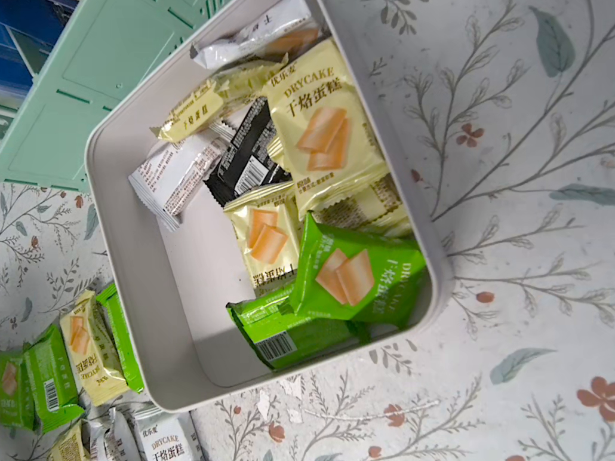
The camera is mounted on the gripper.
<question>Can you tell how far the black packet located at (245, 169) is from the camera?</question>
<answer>Estimated at 26 cm.</answer>
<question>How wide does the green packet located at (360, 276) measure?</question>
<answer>About 4 cm, judging by the image.</answer>
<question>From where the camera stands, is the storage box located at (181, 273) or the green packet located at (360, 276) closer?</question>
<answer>It looks like the green packet is nearer.</answer>
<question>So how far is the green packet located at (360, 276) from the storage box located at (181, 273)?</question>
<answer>Roughly 16 cm.</answer>
